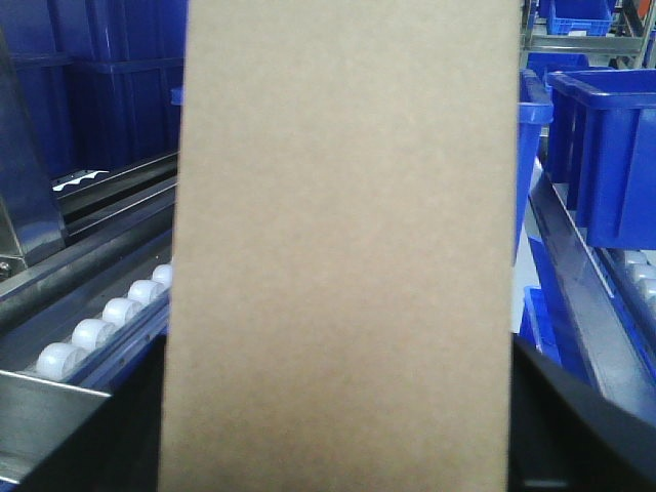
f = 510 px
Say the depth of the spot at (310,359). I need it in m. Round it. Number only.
0.08

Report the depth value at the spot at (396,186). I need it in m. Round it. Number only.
0.08

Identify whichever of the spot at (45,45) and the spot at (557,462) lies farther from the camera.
spot at (45,45)

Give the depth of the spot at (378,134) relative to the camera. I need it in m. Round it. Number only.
0.08

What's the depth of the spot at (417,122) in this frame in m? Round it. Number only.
0.08

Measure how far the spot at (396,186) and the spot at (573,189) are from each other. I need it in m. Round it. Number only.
0.61

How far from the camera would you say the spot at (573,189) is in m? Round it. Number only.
0.62

